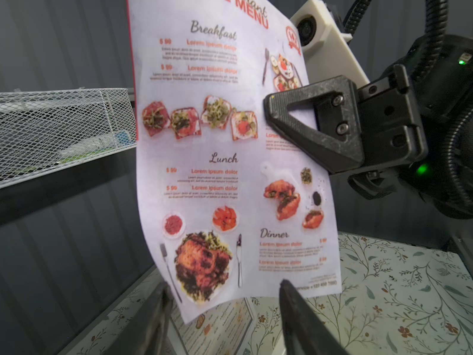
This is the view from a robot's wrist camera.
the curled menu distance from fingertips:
46 millimeters
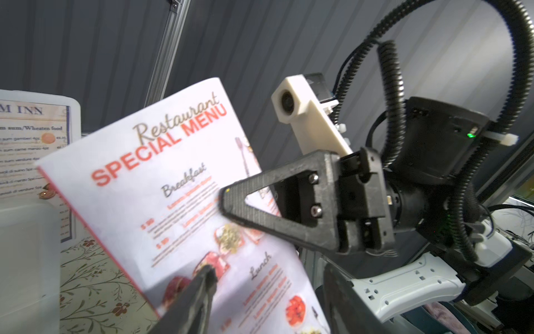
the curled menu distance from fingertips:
77 millimeters
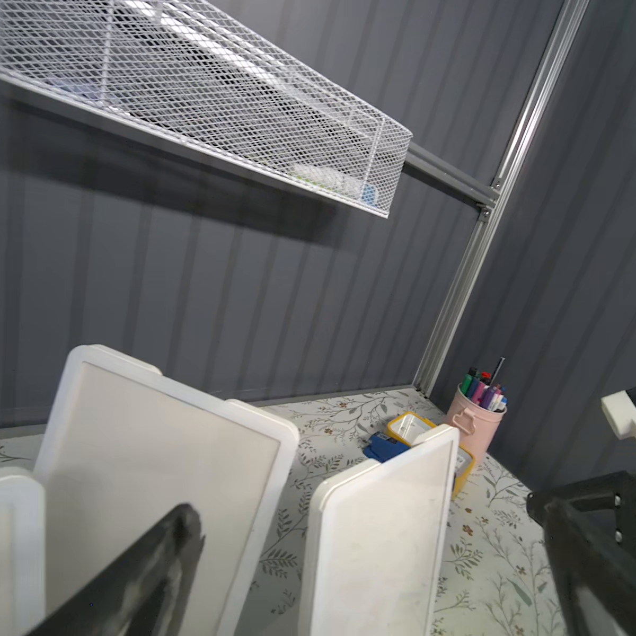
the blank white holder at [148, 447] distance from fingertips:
210 millimeters
